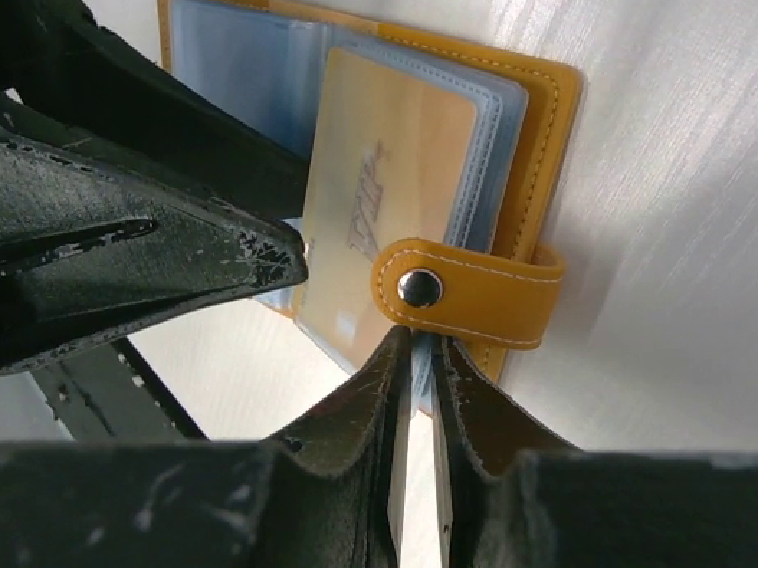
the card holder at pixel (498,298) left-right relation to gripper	Right.
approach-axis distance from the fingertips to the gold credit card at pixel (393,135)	0.034 m.
